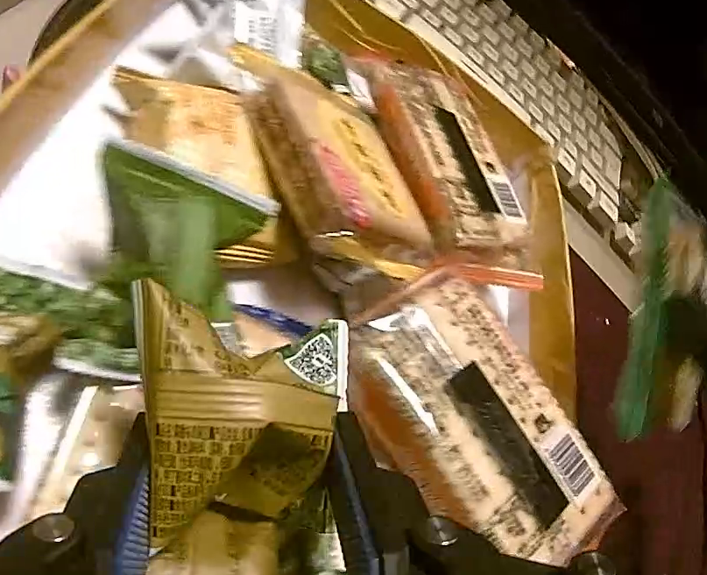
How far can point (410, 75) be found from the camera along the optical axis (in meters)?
0.25

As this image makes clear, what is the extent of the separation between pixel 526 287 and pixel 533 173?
0.301 ft

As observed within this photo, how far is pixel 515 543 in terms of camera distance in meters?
0.14

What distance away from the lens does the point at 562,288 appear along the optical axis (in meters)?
0.24

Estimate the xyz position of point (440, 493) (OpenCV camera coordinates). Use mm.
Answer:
(27, 59, 149)

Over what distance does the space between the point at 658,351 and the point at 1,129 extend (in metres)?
0.21

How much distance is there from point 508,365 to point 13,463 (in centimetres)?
14.9

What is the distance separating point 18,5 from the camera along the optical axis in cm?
99.9

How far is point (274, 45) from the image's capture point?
0.21 m

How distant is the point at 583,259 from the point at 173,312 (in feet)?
1.01

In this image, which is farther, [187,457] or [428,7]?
[428,7]

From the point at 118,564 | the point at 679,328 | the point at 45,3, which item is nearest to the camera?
the point at 118,564

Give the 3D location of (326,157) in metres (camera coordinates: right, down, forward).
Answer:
(-0.008, -0.041, 0.169)

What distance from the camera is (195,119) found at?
170 mm

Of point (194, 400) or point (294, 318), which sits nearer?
point (194, 400)

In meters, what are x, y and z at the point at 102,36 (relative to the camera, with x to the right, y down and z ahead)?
(-0.087, -0.092, 0.165)

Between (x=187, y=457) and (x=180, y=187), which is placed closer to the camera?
(x=187, y=457)

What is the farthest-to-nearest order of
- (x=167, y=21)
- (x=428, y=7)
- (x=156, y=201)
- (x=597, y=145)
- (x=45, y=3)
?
1. (x=45, y=3)
2. (x=597, y=145)
3. (x=428, y=7)
4. (x=167, y=21)
5. (x=156, y=201)

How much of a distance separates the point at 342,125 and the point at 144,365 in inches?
5.04

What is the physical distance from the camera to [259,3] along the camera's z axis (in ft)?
0.70

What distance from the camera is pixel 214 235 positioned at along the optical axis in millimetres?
141

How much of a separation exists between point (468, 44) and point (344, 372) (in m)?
0.28

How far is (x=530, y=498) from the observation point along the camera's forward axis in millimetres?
153
